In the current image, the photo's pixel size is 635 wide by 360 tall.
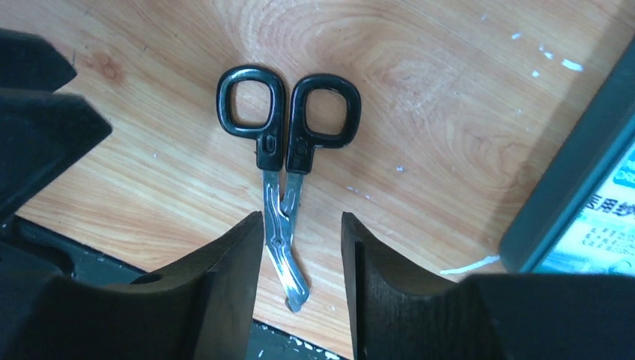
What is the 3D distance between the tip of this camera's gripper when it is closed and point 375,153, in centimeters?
4.7

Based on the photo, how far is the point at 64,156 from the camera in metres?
0.08

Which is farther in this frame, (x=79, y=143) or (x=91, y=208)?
(x=91, y=208)

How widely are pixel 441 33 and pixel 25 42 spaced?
0.14 m

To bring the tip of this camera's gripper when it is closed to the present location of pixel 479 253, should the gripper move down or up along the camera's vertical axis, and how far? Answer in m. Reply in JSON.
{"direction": "down", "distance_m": 0.021}

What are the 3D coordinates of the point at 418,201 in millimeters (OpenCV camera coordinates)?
(53, 12, 162)

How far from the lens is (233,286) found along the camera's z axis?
9.3 cm

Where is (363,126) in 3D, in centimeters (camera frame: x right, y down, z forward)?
(2.2, -2.4, 14.7)

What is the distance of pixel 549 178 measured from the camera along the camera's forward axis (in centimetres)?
14.3

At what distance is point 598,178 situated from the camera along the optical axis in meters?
0.12

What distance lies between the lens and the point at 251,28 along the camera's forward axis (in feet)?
0.43

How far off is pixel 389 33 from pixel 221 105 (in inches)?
3.06

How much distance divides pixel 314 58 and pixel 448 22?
54 mm

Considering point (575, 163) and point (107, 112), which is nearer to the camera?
point (575, 163)

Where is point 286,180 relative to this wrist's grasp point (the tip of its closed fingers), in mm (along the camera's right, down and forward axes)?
(-8, -18, 12)

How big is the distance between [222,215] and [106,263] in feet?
0.30

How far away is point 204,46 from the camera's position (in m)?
0.14

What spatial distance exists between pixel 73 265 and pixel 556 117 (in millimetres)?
280

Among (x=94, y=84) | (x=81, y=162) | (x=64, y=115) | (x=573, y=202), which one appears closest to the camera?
(x=64, y=115)

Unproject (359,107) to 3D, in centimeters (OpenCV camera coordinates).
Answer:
(2.0, -3.1, 14.2)

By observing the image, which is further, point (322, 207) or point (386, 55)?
point (322, 207)

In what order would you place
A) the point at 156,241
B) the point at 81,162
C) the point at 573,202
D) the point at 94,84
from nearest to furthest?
the point at 573,202
the point at 94,84
the point at 81,162
the point at 156,241

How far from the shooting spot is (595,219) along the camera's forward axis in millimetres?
145

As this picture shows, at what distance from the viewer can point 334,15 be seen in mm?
127

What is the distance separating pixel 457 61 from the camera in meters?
0.13

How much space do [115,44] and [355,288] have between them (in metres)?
0.14

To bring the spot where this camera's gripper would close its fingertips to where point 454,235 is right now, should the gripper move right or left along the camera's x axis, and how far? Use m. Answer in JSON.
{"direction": "right", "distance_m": 0.080}
